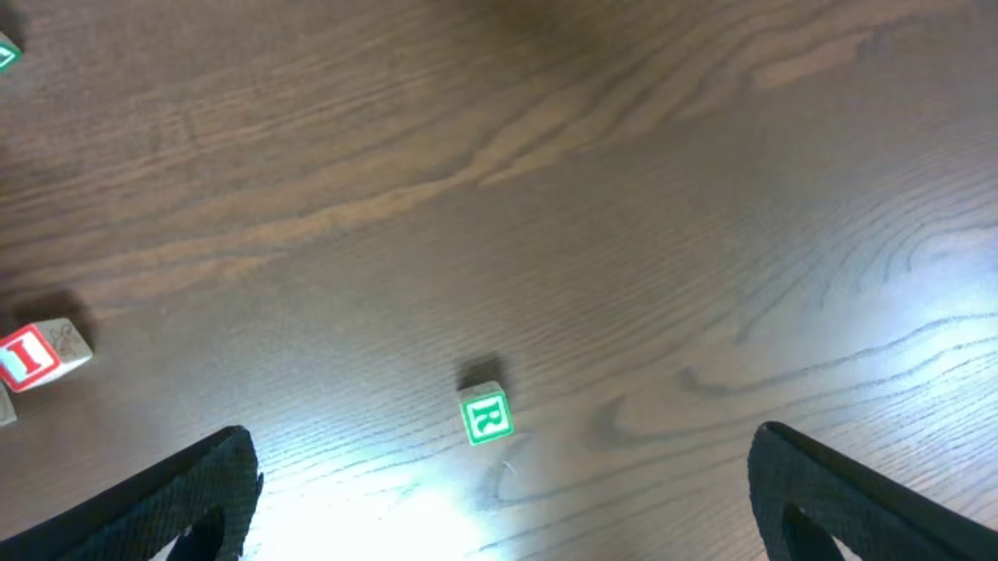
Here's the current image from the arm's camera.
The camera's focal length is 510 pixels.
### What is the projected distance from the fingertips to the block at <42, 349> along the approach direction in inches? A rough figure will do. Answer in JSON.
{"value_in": 7}

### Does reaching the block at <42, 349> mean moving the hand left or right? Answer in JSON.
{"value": "left"}

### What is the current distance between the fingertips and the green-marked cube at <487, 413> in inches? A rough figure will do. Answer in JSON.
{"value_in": 10}

